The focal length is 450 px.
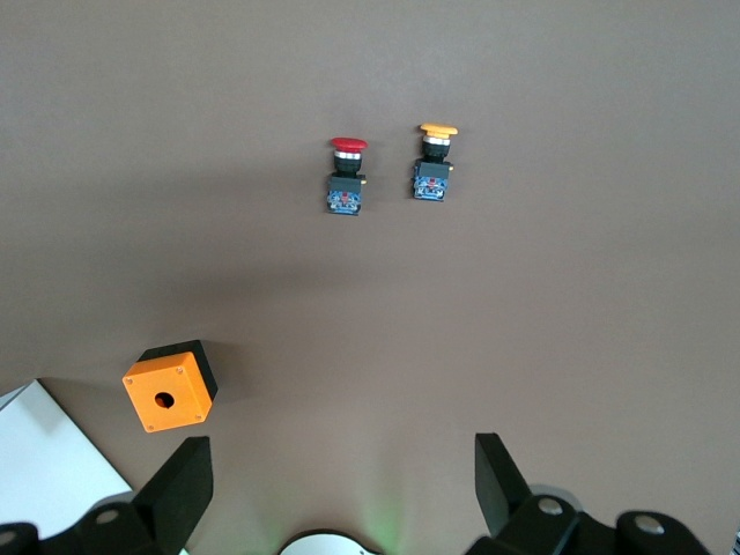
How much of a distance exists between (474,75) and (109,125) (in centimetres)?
38.4

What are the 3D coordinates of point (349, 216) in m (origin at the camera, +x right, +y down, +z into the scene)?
(-0.026, -0.071, 0.509)

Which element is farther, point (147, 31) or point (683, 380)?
point (683, 380)

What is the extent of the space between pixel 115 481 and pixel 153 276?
11.80 inches

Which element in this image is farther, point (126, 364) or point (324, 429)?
point (324, 429)

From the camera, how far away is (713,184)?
522 mm

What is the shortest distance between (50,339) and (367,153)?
1.445ft

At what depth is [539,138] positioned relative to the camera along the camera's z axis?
0.491 meters

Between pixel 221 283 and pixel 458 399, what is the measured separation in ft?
1.121

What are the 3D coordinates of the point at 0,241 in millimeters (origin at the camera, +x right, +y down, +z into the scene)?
(-414, -43, 494)

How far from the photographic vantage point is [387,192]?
0.502m

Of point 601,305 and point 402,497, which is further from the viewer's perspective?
point 402,497

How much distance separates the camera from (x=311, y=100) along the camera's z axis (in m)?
0.463

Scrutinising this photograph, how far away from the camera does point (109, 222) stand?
0.495m

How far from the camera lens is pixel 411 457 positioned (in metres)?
0.631

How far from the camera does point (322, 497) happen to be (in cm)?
64.7

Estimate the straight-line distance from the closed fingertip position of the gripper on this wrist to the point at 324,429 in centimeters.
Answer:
46.9

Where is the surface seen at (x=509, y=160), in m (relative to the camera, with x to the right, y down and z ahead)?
(0.152, -0.133, 0.497)

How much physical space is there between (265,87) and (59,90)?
0.676ft

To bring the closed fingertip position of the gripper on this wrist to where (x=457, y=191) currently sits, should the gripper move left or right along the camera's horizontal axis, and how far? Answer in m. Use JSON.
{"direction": "right", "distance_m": 0.107}

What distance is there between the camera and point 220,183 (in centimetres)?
48.7

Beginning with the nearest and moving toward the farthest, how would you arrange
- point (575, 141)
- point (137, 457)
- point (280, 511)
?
point (575, 141) → point (137, 457) → point (280, 511)

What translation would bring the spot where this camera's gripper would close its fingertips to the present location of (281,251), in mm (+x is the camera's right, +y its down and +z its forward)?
(-94, -92, 354)

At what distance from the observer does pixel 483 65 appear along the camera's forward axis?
462mm

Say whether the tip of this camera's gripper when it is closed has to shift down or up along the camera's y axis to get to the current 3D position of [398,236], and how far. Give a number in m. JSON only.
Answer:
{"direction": "up", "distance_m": 0.110}

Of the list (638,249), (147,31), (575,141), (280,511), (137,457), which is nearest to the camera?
(147,31)
